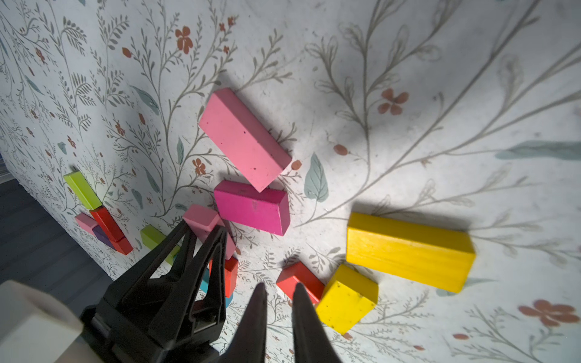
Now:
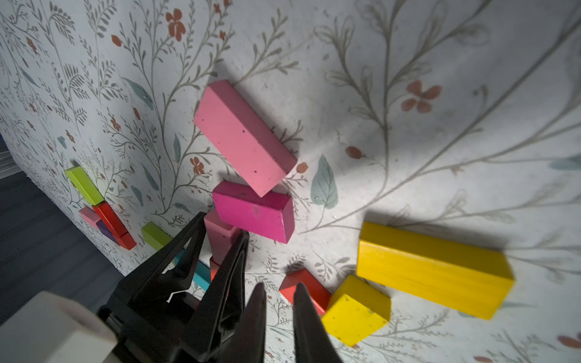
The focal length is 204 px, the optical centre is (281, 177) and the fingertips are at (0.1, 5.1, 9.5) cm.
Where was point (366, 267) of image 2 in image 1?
[354, 252]
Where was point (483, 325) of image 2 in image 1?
[457, 302]
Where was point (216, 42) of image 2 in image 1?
[220, 55]
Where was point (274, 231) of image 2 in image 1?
[271, 224]
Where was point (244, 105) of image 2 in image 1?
[245, 109]
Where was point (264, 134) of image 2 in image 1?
[262, 135]
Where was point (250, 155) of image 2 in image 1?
[250, 153]
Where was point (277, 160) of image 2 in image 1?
[274, 157]
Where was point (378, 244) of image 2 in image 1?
[363, 230]
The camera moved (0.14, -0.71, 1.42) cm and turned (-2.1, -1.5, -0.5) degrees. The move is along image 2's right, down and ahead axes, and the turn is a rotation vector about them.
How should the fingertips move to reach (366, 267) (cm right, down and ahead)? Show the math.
In image 1: (354, 252)
Lens distortion: small
Corrected for the turn = (354, 252) rotated by (2.1, 1.5, 0.5) degrees = (358, 245)
Shift in y = 245 − 267 = -22 px
Pixels from centre = 245 − 177 = 68 px
Depth = (focal length × move down − pixels from centre × move ahead) / shift = (204 × (-0.71) − 68 × 1.42) / (-22) = (-144.84 − 96.56) / (-22) = -241.4 / (-22) = 11.0 cm
Right of the camera ≈ 4.6 cm
Down from the camera ≈ 4.5 cm
Offset = (right, down, depth) − fingertips = (4.6, 4.5, 11.0) − (0.1, 5.1, 9.5) = (4.5, -0.6, 1.5) cm
Would the fingertips close on that exact spot? no
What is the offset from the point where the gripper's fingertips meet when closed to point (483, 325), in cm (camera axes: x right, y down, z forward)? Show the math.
In image 1: (457, 302)
Lens distortion: small
Corrected for the turn = (457, 302) rotated by (2.1, 1.5, 0.5) degrees = (461, 296)
Shift in y = 296 − 325 = -29 px
Pixels from centre = 296 − 177 = 119 px
Depth = (focal length × move down − pixels from centre × move ahead) / shift = (204 × (-0.71) − 119 × 1.42) / (-29) = (-144.84 − 168.98) / (-29) = -313.82 / (-29) = 10.8 cm
Right of the camera ≈ 10.7 cm
Down from the camera ≈ 7.3 cm
Offset = (right, down, depth) − fingertips = (10.7, 7.3, 10.8) − (0.1, 5.1, 9.5) = (10.6, 2.2, 1.3) cm
Would the fingertips close on that exact spot? no
